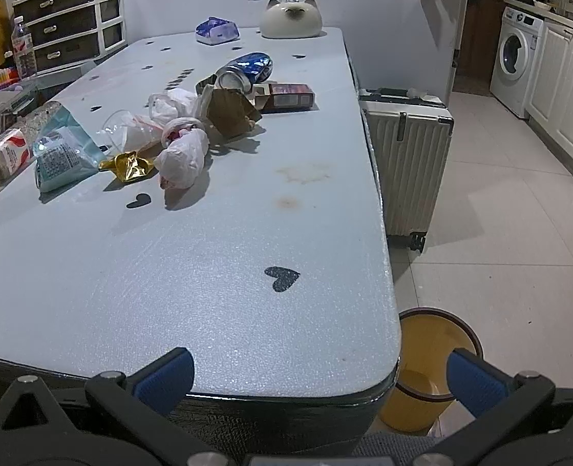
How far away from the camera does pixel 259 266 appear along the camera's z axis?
0.306 meters

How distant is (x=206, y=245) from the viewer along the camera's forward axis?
32.9cm

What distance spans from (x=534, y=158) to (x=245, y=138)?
2.203 metres

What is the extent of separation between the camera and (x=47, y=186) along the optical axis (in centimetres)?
40.8

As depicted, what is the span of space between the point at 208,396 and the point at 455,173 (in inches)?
74.28

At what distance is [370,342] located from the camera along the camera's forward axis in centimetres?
24.5

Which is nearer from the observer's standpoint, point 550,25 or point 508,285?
point 508,285

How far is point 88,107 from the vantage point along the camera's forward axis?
0.659 m

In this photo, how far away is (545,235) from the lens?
144.1 cm

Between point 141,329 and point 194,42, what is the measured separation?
996mm

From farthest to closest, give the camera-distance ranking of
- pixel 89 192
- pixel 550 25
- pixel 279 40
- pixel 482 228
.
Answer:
pixel 550 25, pixel 482 228, pixel 279 40, pixel 89 192

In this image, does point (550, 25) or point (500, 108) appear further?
point (500, 108)

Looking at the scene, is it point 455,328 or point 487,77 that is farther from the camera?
point 487,77

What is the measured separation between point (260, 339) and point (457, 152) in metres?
2.075

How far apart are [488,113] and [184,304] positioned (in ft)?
9.453

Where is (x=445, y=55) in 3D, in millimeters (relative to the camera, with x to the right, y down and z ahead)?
(527, -620, 1126)

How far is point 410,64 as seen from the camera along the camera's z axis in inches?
46.04

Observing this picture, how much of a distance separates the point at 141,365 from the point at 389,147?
1.063 m

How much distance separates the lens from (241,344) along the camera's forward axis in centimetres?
25.0

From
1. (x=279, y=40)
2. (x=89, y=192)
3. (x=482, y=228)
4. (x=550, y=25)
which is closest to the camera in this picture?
(x=89, y=192)

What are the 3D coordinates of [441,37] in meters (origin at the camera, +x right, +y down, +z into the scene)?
(0.499, -0.670, 1.088)

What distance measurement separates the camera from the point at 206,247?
0.327 metres

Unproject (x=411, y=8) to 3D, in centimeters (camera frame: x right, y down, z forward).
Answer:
(38.7, -74.1, 104.2)
